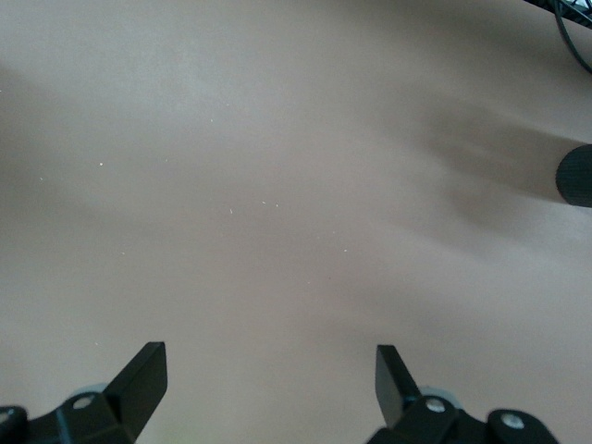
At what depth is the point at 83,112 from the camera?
0.56 m

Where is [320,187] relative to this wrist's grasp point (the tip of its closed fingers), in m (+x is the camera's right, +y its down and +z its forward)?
(0.046, -0.116, 0.398)

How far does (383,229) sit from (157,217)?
362 millimetres

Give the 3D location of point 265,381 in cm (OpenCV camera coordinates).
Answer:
(-5.7, 27.1, 61.1)

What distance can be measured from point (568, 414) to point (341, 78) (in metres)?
0.67

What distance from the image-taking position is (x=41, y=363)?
0.62 metres

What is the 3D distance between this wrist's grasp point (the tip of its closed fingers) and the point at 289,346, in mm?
461

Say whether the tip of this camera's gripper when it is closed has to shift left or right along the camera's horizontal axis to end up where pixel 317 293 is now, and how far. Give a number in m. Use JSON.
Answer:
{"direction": "right", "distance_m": 0.043}

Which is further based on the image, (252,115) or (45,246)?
(45,246)

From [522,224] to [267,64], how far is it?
467mm

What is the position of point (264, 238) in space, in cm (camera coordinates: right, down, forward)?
(-5.5, 2.4, 57.6)

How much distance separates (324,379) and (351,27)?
564mm

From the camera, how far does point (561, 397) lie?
599mm

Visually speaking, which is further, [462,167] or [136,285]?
[136,285]

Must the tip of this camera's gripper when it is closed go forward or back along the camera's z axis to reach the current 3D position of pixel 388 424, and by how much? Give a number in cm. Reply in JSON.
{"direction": "back", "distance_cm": 3.8}

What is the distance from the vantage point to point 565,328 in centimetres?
58.2

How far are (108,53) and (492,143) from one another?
604 millimetres

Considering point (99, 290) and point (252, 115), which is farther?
point (99, 290)

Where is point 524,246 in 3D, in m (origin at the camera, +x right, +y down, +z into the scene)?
(0.359, 0.037, 0.565)

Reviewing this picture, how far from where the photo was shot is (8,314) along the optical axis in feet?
1.99

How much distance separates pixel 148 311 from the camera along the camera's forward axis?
0.60 m

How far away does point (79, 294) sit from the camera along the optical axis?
59.9cm

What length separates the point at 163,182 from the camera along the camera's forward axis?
568mm

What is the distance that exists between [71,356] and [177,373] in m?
0.19

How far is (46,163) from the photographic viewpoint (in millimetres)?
569
